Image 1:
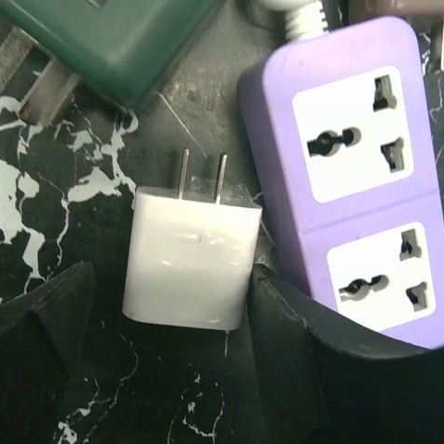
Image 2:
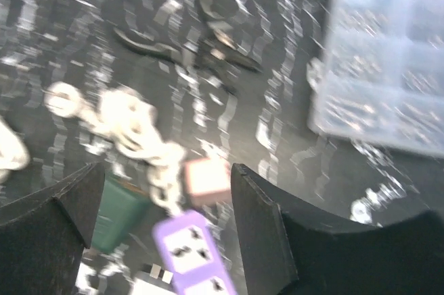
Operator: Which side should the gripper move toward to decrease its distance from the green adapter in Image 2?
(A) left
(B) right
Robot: (A)
